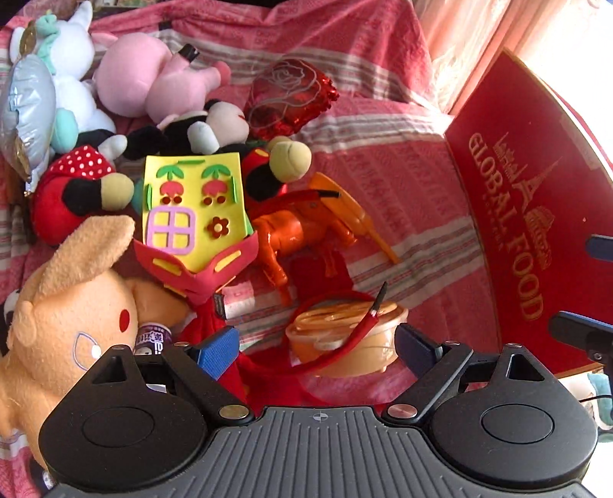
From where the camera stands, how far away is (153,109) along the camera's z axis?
290 mm

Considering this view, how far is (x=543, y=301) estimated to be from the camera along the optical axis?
26.8 cm

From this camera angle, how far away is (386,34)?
417 millimetres

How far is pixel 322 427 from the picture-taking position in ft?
0.19

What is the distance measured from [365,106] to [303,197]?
0.33 meters

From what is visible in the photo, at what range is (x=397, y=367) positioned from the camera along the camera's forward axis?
0.29 m

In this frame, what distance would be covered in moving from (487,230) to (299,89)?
341mm

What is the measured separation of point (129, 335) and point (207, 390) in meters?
0.16

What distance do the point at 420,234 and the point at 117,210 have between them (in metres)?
0.37

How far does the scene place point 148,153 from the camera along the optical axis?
262mm

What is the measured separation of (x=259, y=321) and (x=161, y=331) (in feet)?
0.33

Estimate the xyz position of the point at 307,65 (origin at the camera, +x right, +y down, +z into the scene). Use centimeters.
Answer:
(-1.4, -27.1, 33.1)

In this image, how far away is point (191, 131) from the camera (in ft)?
0.77

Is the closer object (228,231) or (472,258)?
(228,231)

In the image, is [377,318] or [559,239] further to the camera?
[559,239]

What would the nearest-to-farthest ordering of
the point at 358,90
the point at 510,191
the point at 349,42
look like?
the point at 510,191, the point at 349,42, the point at 358,90

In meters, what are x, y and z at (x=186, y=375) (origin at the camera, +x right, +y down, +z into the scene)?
(-0.039, 0.034, 0.073)

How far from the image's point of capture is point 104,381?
65mm

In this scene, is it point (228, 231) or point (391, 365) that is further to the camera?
point (391, 365)

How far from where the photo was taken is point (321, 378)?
0.886 ft

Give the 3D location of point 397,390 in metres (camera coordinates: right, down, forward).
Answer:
(0.085, 0.141, 0.277)

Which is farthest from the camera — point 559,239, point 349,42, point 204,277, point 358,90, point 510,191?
point 358,90

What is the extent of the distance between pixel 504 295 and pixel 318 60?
51.8 centimetres
